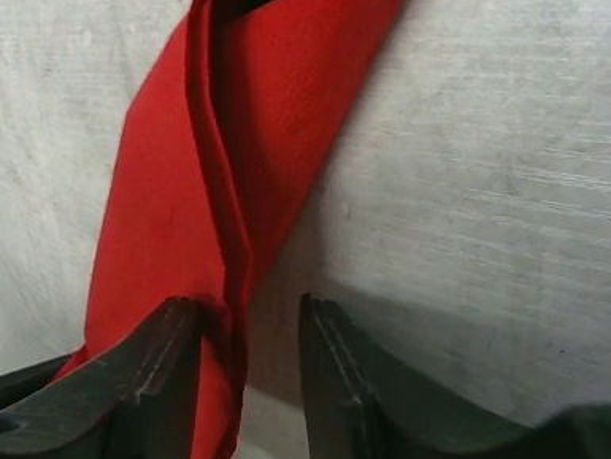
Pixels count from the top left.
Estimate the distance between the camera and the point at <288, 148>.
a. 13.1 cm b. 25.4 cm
a
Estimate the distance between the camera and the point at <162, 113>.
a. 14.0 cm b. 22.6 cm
a
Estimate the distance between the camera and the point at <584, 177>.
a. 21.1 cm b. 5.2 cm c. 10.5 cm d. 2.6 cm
c
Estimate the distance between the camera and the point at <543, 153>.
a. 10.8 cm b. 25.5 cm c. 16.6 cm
a
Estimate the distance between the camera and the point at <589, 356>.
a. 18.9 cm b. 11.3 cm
b
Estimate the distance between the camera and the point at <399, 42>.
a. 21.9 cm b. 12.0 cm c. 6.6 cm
b
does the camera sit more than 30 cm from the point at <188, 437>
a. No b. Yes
a
